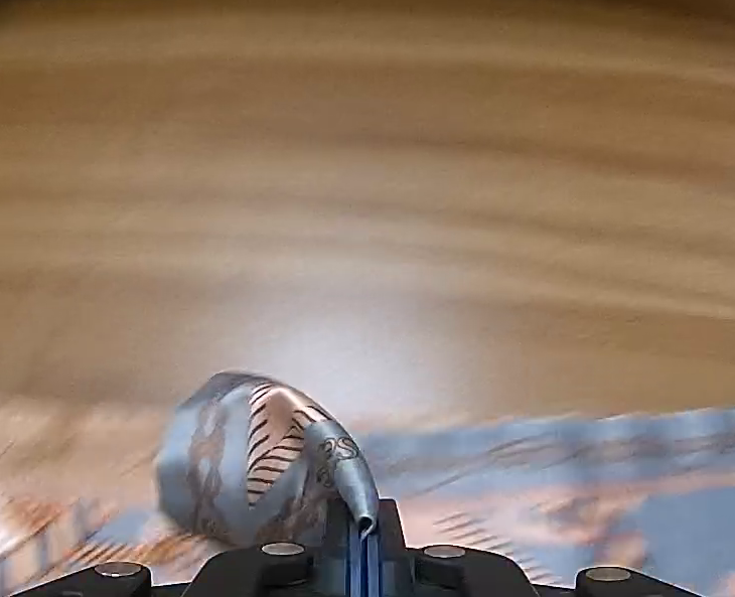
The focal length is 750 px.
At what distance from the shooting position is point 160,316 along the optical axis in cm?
30.4

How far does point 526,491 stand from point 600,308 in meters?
0.09

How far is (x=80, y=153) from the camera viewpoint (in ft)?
1.24

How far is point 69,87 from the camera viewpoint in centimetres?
42.3

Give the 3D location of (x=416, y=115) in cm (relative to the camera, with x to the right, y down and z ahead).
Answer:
(2.6, -9.7, 38.9)

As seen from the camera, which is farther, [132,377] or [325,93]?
[325,93]

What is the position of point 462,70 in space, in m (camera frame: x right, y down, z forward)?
(0.055, -0.132, 0.419)

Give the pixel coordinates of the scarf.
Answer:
[259, 459]

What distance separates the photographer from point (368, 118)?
0.39 meters

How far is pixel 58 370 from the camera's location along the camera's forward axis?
0.940 ft

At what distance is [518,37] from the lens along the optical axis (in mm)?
446

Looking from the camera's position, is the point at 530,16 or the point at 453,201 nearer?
the point at 453,201

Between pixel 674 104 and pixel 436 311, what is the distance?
21.5 centimetres

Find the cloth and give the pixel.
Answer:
(722,499)

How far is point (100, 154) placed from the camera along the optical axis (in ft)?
1.24

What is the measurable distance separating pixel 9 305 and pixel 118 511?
122mm

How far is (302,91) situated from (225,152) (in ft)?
0.21

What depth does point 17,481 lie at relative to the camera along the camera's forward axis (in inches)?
9.95

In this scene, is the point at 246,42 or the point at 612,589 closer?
the point at 612,589
